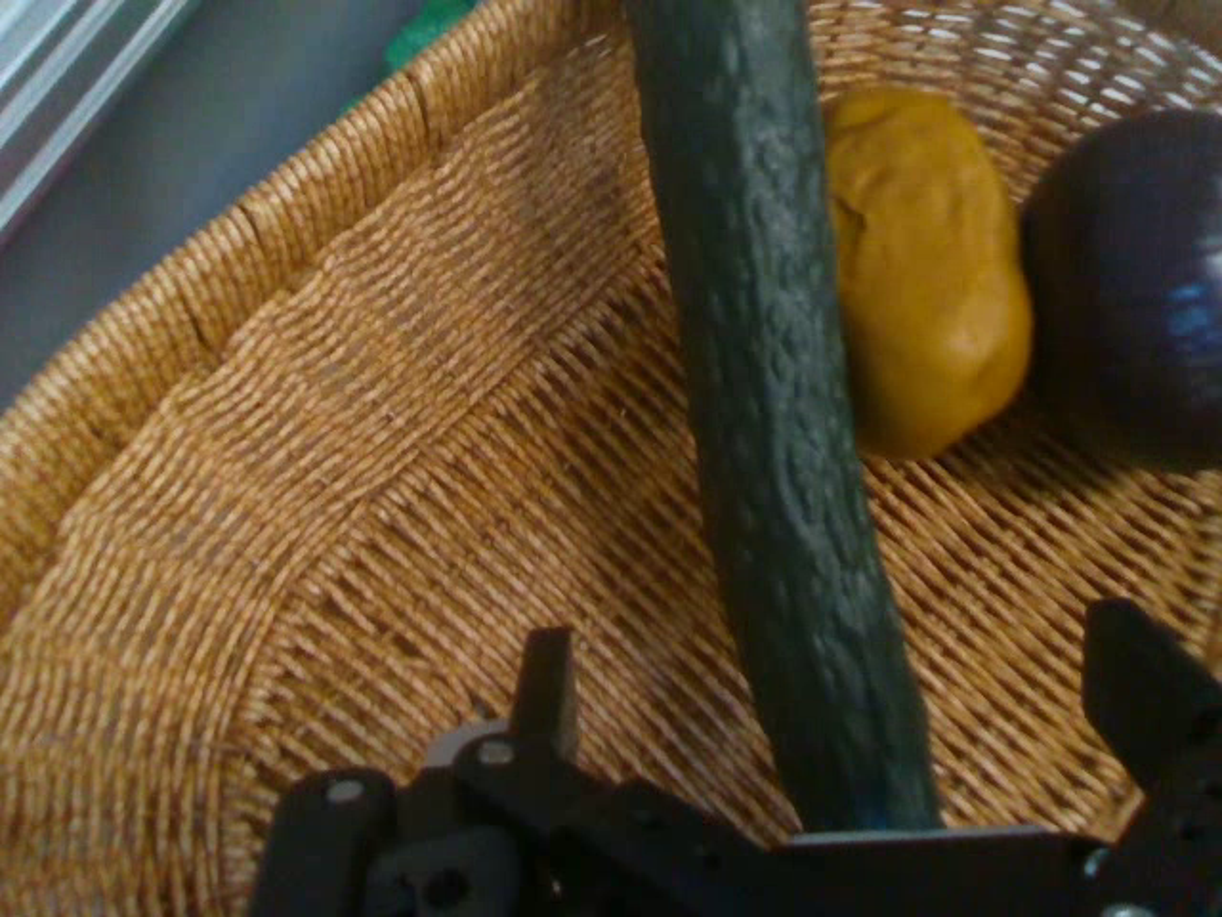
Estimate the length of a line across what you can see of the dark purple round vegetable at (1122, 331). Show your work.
Real span ~ 7.6 cm
Edges: (1122, 119), (1122, 461)
Span in pixels = 461 - 119 = 342 px
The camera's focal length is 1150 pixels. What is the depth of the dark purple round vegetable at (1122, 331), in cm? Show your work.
Depth = focal length * real span / span in pixels = 1150 * 7.6 / 342 = 25.6 cm
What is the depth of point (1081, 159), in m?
0.257
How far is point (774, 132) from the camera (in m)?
0.220
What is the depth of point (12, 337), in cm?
46.2
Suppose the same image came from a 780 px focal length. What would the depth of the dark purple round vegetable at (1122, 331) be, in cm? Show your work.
Depth = focal length * real span / span in pixels = 780 * 7.6 / 342 = 17.3 cm
